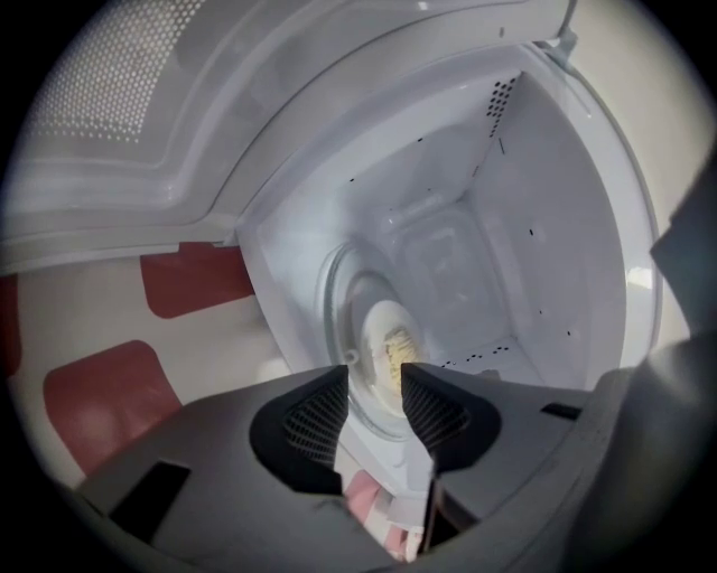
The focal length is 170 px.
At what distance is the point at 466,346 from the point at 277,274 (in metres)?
0.353

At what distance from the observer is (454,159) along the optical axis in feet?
0.410

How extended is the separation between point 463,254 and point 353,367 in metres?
0.267

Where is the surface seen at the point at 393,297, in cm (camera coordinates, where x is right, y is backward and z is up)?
(3.9, -25.7, -2.3)

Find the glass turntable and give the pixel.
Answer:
(336, 290)

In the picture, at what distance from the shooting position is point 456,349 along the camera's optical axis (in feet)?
1.017

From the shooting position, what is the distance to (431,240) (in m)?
0.295

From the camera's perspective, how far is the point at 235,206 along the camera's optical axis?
2.93 inches

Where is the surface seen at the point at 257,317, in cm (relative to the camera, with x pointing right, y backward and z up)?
(-9.1, -12.2, -2.9)

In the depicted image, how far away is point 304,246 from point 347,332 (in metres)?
0.078

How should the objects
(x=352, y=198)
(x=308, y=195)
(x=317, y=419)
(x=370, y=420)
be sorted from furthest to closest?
(x=352, y=198)
(x=370, y=420)
(x=308, y=195)
(x=317, y=419)

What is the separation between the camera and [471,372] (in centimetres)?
24.7

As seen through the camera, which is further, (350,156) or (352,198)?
(352,198)

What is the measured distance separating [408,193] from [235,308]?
0.742ft

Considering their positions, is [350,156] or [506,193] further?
[506,193]

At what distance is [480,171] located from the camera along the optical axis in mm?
144

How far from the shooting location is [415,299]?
12.91 inches

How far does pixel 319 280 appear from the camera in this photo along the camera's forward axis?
0.132 m
